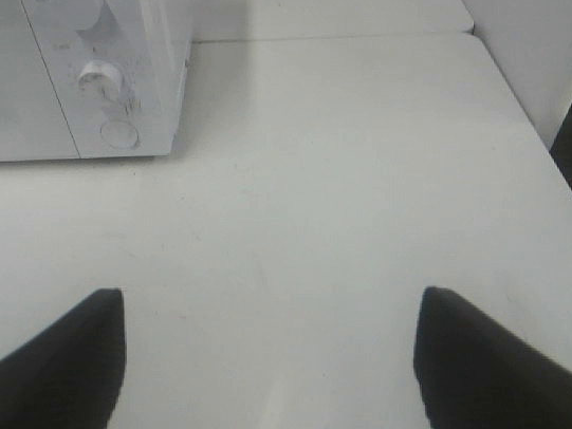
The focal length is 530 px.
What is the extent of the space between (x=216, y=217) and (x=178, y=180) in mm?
67

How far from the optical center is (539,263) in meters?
0.47

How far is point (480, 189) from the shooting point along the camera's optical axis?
52.5cm

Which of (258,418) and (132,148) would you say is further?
(132,148)

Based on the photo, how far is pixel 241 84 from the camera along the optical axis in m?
0.65

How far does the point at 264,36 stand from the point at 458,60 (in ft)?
0.85

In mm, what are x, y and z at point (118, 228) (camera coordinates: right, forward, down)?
(-157, 494, 13)

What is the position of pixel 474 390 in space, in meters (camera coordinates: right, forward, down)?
(0.033, 0.096, 0.031)

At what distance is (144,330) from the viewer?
0.42 meters

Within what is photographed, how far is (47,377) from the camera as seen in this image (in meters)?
0.08

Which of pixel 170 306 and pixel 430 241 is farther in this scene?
pixel 430 241

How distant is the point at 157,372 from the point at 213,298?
0.07 meters

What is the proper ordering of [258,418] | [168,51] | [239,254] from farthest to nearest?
[168,51] > [239,254] > [258,418]

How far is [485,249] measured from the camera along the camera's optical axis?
0.47 m

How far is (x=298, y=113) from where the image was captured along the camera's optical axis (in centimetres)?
60.8

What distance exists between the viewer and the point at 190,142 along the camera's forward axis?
1.888 ft

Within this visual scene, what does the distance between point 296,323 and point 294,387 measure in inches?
2.01

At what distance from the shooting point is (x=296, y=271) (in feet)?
1.51

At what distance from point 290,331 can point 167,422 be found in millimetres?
110

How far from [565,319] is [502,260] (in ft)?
0.21

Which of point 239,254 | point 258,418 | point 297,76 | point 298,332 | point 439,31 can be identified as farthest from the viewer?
point 439,31

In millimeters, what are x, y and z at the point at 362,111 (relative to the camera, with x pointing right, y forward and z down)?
(88, 609, -120)

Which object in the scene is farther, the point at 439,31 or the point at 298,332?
the point at 439,31
